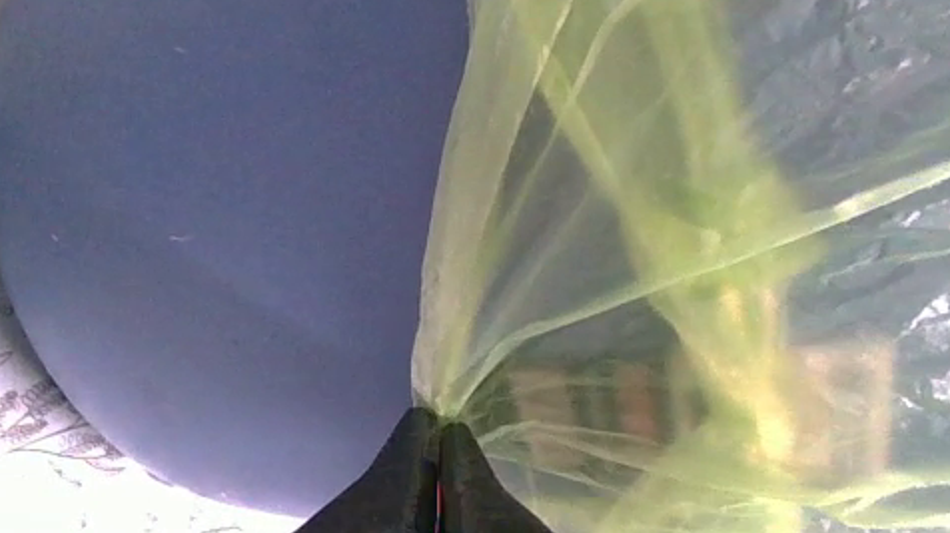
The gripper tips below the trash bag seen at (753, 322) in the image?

Yes.

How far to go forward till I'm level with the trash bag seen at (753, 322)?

Approximately 9 millimetres.

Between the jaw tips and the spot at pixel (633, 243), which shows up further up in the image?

The spot at pixel (633, 243).

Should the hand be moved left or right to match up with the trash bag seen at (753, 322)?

Right.

